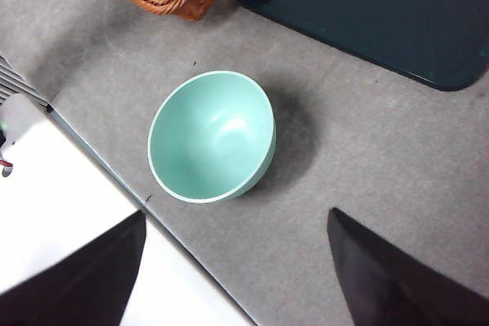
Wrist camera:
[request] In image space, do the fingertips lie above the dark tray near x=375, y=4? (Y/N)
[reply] N.
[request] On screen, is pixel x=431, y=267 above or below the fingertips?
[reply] Below.
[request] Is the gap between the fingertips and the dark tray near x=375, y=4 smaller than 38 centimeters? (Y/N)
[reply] Y.
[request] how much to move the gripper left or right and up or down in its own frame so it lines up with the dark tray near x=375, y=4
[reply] 13.3 centimeters right, then 5.9 centimeters up.
